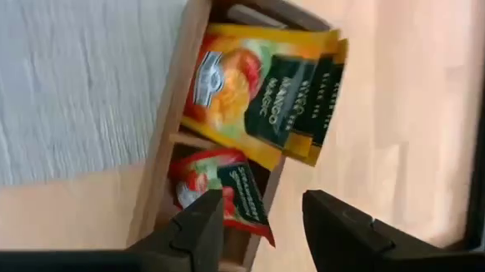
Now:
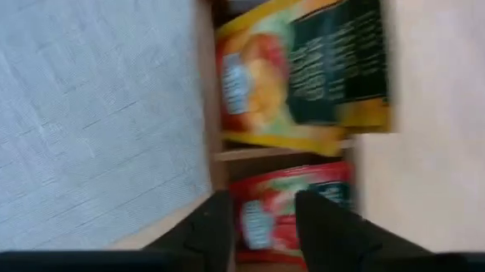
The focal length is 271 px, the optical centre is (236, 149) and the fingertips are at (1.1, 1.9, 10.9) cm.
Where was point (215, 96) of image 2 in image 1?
[188, 82]
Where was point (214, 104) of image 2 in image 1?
[185, 89]
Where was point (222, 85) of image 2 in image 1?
[196, 75]
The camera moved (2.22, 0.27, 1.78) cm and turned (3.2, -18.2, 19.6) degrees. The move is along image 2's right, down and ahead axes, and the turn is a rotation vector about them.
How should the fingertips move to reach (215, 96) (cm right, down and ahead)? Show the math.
In image 1: (188, 82)
Lens distortion: small
With the camera's turn undone = (188, 82) rotated by (-3.2, 18.2, -19.6) degrees = (257, 104)
Shift in x = 257 - 215 = 42 px
Pixels from centre = 257 - 236 = 21 px
Depth = (focal length * move right - pixels from centre * move ahead) / shift = (271 * 2.22 - 21 * 1.78) / 42 = (601.62 - 37.38) / 42 = 564.24 / 42 = 13.4 cm
Right of the camera = (x - centre x) * depth / focal length = (215 - 236) * 13.4 / 271 = -1.0 cm
Down from the camera = (y - centre y) * depth / focal length = (96 - 149) * 13.4 / 271 = -2.6 cm
Offset = (right, down, depth) - fingertips = (-1.0, -2.6, 13.4) - (1.1, 1.9, 10.9) = (-2.1, -4.5, 2.5) cm
Between the fingers? no
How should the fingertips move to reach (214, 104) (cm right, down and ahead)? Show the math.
In image 1: (185, 89)
Lens distortion: small
With the camera's turn undone = (185, 89) rotated by (-3.2, 18.2, -19.6) degrees = (256, 111)
Shift in x = 256 - 214 = 42 px
Pixels from centre = 256 - 236 = 20 px
Depth = (focal length * move right - pixels from centre * move ahead) / shift = (271 * 2.22 - 20 * 1.78) / 42 = (601.62 - 35.6) / 42 = 566.02 / 42 = 13.5 cm
Right of the camera = (x - centre x) * depth / focal length = (214 - 236) * 13.5 / 271 = -1.1 cm
Down from the camera = (y - centre y) * depth / focal length = (104 - 149) * 13.5 / 271 = -2.2 cm
Offset = (right, down, depth) - fingertips = (-1.1, -2.2, 13.5) - (1.1, 1.9, 10.9) = (-2.2, -4.1, 2.6) cm
Between the fingers? no
